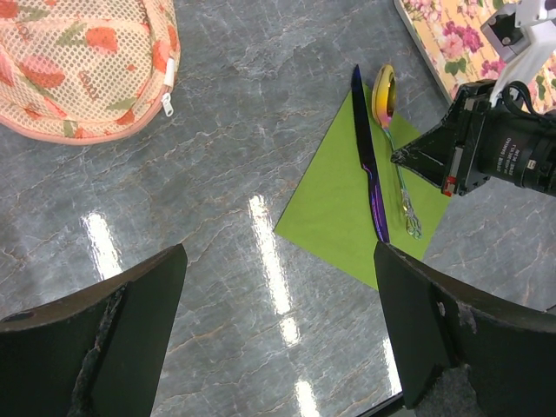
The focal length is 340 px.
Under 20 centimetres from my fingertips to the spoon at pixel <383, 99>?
no
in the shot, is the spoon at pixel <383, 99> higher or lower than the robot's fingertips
higher
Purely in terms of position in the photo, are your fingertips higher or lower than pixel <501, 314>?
higher
